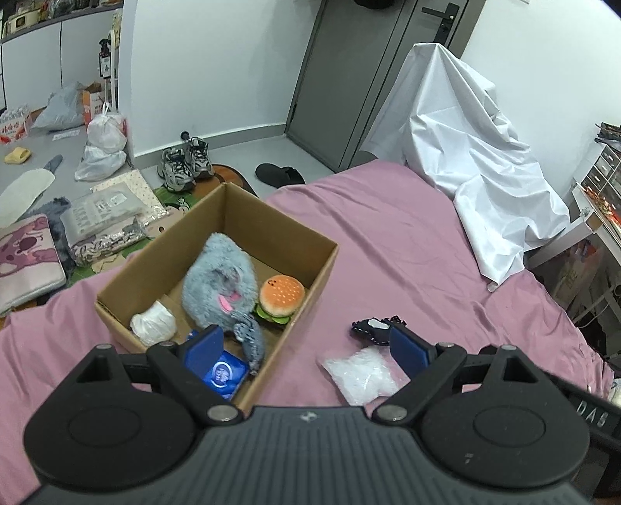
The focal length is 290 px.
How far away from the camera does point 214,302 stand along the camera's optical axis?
0.267 metres

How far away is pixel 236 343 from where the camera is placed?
0.944 ft

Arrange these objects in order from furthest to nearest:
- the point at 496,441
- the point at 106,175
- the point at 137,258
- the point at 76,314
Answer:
1. the point at 106,175
2. the point at 76,314
3. the point at 137,258
4. the point at 496,441

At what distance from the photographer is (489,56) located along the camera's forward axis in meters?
0.697

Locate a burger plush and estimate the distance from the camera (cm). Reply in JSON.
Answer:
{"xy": [281, 297], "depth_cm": 30.2}

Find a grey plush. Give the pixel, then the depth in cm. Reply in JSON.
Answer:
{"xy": [221, 284], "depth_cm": 27.8}

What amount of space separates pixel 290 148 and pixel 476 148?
106.6 centimetres

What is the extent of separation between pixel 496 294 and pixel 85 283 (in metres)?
0.633

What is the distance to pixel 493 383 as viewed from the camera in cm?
6.2

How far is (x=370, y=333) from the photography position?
12.71 inches

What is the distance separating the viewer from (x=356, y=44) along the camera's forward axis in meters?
1.054

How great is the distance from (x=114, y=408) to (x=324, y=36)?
1.603 m

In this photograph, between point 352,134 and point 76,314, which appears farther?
point 352,134

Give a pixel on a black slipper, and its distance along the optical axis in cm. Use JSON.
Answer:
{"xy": [280, 174], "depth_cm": 120.6}

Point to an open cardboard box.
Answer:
(322, 268)

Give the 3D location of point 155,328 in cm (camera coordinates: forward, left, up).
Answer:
(24.5, 14.6, -6.7)

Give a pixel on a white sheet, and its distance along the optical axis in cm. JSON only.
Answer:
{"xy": [477, 171], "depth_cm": 67.0}

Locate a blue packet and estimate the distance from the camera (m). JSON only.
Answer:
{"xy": [223, 375], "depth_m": 0.247}

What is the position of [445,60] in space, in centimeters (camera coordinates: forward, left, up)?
(57.2, -36.9, 53.4)

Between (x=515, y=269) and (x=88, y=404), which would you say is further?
(x=515, y=269)

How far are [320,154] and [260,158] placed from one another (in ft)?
1.104

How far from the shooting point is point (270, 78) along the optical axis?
1255 millimetres

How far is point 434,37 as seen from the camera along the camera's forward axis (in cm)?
80.5
